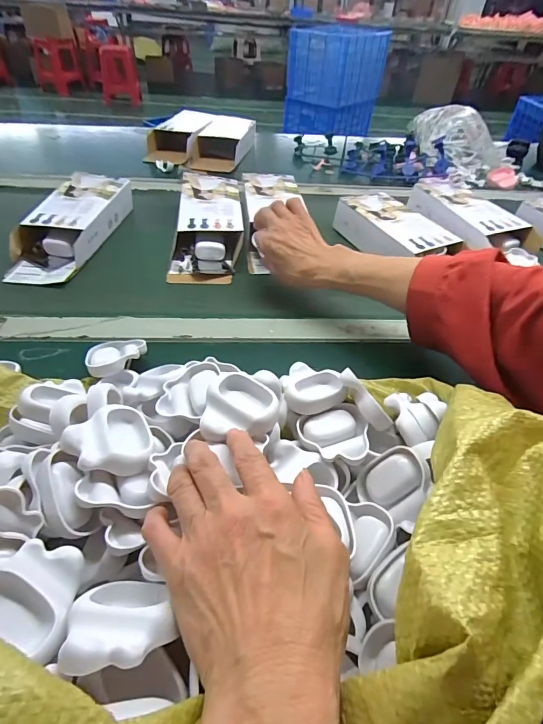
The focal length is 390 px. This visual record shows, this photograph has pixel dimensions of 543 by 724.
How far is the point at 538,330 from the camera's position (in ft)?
1.04

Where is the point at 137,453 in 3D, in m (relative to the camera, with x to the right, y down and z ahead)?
(-0.100, 0.068, 0.287)

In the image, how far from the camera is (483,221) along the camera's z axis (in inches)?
25.18

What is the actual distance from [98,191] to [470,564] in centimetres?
69.3

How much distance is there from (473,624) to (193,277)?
20.18 inches

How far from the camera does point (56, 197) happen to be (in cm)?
60.0

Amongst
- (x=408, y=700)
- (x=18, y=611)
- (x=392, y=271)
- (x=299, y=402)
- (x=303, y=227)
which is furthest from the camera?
(x=303, y=227)

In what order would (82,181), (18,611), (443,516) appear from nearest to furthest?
(443,516) → (18,611) → (82,181)

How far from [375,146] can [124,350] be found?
84.1 cm

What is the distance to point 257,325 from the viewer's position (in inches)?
19.58

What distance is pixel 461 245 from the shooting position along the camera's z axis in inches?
23.16

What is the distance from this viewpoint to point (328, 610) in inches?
7.20

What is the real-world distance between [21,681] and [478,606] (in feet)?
0.48

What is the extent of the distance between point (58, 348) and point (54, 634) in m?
0.32

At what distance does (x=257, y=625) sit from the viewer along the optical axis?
0.18 meters

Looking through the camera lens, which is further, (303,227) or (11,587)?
(303,227)

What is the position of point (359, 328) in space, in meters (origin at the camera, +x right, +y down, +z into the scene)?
(0.112, -0.043, 0.505)

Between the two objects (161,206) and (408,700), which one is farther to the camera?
(161,206)

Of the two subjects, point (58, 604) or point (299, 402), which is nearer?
point (58, 604)

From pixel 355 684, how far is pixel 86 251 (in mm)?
589

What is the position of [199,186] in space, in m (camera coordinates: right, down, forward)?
(-0.122, -0.295, 0.654)

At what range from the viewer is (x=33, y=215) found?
0.56 m

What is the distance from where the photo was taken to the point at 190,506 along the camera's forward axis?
22.8 cm
